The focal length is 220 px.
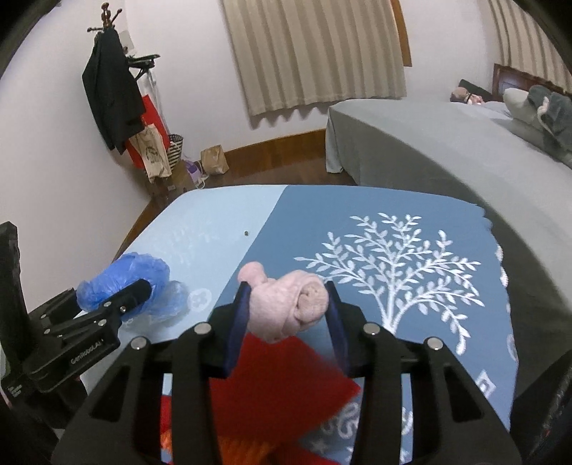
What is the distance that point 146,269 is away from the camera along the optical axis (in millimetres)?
167

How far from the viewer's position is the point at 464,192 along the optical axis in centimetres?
41.6

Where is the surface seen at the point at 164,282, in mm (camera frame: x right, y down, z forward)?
(-116, 46, 179)

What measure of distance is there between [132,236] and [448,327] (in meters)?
1.56

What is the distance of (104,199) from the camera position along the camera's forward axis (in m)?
0.96

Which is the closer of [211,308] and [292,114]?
[211,308]

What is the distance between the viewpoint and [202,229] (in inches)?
12.91

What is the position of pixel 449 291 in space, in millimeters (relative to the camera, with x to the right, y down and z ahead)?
(159, 56, 166)

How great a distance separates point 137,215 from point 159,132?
603 millimetres

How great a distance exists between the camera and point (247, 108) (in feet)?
5.57

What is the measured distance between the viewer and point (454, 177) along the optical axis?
1.460ft

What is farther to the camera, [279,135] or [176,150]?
[279,135]

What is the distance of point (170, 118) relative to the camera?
160.7 cm

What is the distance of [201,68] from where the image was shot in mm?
1373

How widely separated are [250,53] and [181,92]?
0.69 meters

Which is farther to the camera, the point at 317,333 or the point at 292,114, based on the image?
the point at 292,114

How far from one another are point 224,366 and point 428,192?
0.72 metres

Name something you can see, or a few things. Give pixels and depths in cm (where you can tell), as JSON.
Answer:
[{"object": "coat rack", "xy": [107, 18]}, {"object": "rolled pink cloth", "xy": [286, 304], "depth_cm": 11.4}, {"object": "grey bed", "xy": [429, 143], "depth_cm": 57.5}]
